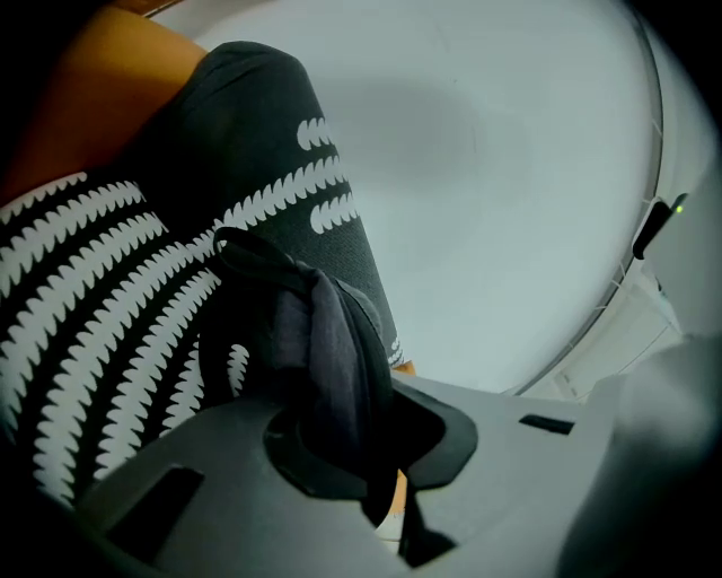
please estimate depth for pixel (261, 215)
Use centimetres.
About 23.5 centimetres from the camera.
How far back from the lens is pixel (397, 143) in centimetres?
About 26.7 centimetres from the camera.
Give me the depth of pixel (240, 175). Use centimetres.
Maybe 19.2 centimetres.
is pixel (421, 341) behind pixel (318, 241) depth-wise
yes
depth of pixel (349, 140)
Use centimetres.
It's roughly 25.7 centimetres from the lens.
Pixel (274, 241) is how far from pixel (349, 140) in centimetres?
It comes to 23.0 centimetres.
